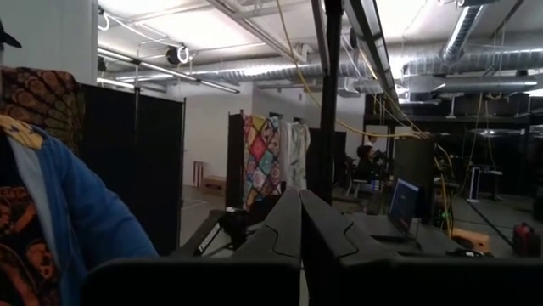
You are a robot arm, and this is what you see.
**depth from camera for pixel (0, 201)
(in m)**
The camera is 0.467 m from pixel (0, 201).

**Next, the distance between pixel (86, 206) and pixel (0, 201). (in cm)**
I get 12.6 cm.

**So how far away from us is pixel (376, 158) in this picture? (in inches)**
It's about 188.9 in away.

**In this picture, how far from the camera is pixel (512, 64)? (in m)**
I'd say 3.840 m.

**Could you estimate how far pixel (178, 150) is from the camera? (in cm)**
Approximately 266.9 cm.

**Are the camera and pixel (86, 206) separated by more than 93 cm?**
Nope.

